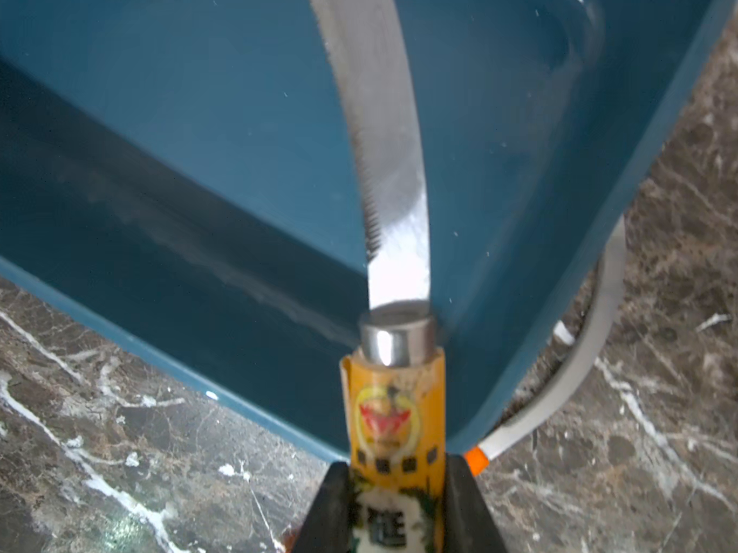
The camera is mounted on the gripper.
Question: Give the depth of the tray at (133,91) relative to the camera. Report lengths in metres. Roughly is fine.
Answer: 0.21 m or so.

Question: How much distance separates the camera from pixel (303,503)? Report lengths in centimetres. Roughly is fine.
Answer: 23 cm or so.

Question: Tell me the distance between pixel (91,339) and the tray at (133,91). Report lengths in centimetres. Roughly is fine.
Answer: Around 14 cm, point to point.

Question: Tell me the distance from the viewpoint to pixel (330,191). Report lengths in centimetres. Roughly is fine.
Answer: About 20 cm from the camera.

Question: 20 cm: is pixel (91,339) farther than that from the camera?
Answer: yes

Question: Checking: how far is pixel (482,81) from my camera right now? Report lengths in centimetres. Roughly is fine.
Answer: It's about 18 cm away.

